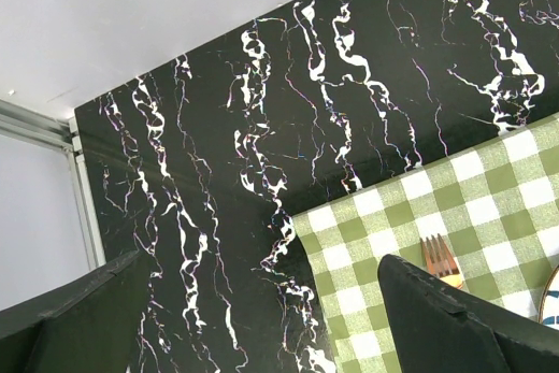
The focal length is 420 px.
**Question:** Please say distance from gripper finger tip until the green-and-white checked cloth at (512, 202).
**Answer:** That's about 346 mm.

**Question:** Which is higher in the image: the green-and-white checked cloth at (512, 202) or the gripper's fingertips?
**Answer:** In the image, the green-and-white checked cloth at (512, 202) appears higher than the gripper's fingertips.

